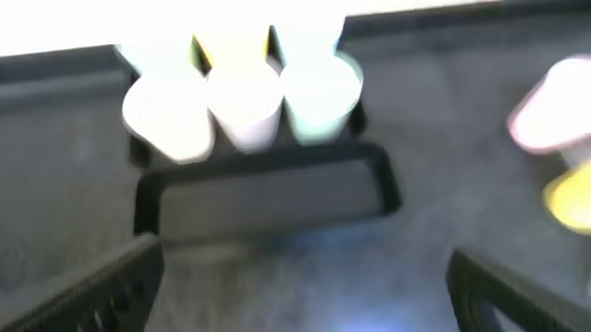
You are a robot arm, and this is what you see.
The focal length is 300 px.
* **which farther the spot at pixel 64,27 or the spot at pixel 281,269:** the spot at pixel 64,27
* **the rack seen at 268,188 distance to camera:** 35 centimetres
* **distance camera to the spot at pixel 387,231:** 33 centimetres
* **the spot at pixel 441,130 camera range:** 38 centimetres
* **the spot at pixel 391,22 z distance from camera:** 43 centimetres
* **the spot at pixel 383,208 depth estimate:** 34 centimetres
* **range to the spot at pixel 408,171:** 36 centimetres
